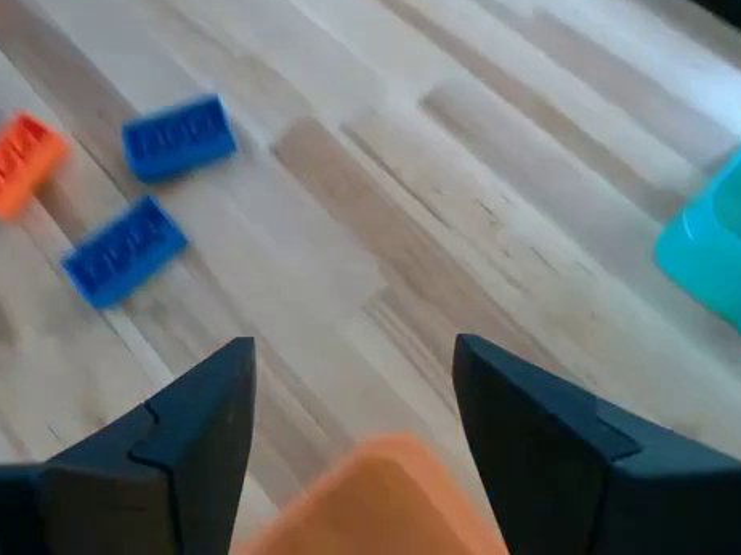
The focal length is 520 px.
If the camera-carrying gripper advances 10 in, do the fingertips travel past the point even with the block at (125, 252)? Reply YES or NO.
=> YES.
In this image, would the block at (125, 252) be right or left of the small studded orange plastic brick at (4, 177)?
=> right
